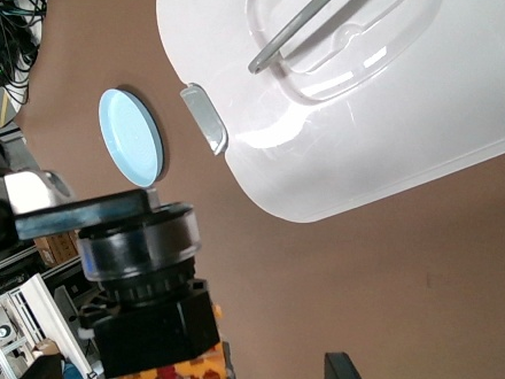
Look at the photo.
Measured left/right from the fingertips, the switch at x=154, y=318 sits 0.5 in left.
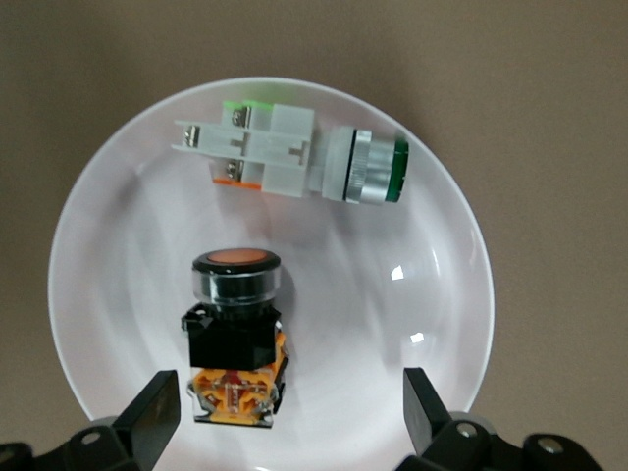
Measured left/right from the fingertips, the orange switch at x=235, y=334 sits 0.8 in left.
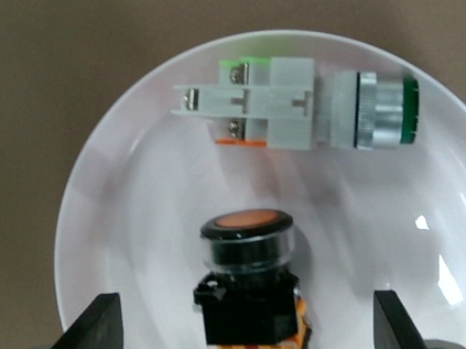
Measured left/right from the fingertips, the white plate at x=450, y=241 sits 3.0 in right.
